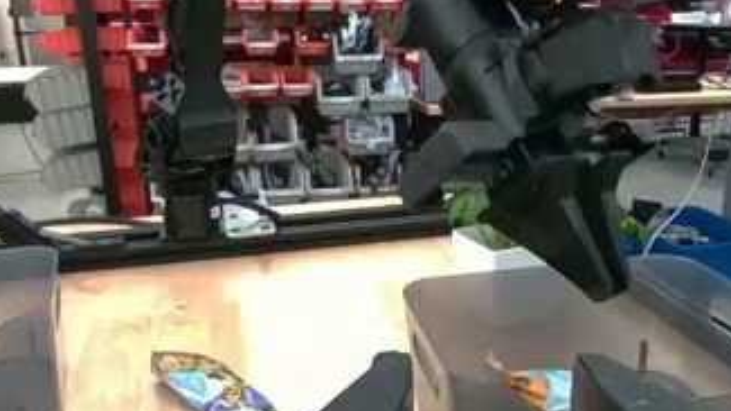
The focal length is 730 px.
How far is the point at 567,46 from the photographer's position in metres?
0.369

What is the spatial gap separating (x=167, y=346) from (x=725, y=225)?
2.706 m

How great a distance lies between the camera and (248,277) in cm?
69.5

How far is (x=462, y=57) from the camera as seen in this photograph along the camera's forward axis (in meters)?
0.404

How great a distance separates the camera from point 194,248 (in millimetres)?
742

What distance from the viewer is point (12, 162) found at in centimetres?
382.4

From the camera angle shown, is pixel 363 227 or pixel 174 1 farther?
pixel 363 227

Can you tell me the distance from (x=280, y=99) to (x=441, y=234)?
1589mm

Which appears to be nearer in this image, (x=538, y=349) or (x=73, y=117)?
(x=538, y=349)

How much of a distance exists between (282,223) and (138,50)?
180.1 cm

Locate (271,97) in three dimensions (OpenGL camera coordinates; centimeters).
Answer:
(-28.5, 32.8, -229.1)

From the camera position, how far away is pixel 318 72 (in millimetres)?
2296

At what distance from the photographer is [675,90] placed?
8.646 ft

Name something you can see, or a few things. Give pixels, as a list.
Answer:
- bin [538,389]

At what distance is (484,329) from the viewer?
45.3 centimetres

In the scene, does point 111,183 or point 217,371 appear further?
point 111,183

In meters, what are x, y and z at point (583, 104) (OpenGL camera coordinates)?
(0.120, 0.055, -0.391)

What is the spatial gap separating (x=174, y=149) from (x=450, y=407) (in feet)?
1.513
